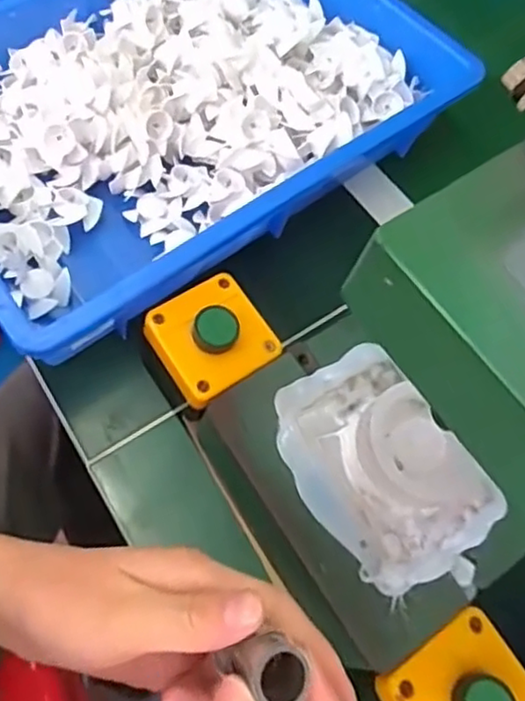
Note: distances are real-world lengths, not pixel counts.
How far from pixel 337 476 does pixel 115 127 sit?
29.8 cm

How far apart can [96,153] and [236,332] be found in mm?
190

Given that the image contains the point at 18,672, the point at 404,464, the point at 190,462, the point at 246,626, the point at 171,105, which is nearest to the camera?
the point at 246,626

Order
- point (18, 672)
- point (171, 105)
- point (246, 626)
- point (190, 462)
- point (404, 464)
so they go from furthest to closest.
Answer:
point (18, 672), point (171, 105), point (190, 462), point (404, 464), point (246, 626)

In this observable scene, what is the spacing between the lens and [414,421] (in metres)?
0.361

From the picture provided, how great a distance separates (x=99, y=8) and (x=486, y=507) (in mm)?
483

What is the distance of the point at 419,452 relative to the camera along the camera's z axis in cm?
35.6

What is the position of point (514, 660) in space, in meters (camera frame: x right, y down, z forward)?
(0.125, 0.155, 0.381)

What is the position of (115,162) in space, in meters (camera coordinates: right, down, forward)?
(-0.115, -0.148, 0.470)

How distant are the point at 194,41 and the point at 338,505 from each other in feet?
1.271

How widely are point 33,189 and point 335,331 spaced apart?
249mm

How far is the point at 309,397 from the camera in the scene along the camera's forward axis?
396mm

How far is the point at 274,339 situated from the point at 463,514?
14.3cm

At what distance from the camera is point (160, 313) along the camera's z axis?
407mm

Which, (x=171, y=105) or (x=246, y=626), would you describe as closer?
(x=246, y=626)

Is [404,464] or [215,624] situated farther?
[404,464]

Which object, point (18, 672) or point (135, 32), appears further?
point (18, 672)

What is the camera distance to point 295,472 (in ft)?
1.266

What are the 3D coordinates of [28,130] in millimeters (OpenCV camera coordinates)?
(-184, -173, 461)

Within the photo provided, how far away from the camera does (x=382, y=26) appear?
55.7cm

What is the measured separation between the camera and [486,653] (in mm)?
374

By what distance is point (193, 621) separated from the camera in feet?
0.870

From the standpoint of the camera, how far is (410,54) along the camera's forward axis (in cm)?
56.0
